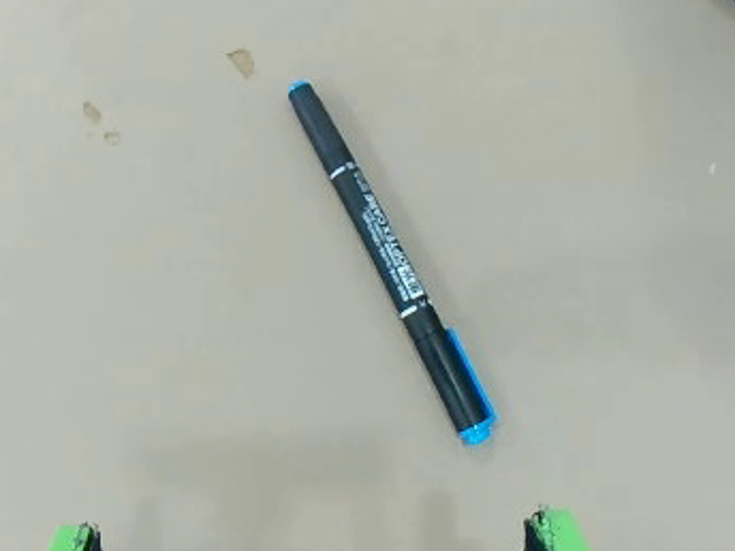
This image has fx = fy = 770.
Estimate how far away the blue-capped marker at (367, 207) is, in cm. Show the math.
True size ≈ 13.2 cm
Opposite edges: (304, 81), (484, 440)
Size in pixels = √((484 − 304)² + (440 − 81)²) = 402 px
Distance from the camera = focal length × true size ÷ size in pixels = 770 × 13.2 ÷ 402 = 25.3 cm
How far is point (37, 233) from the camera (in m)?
0.270
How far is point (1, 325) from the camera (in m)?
0.268
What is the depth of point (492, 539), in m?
0.236
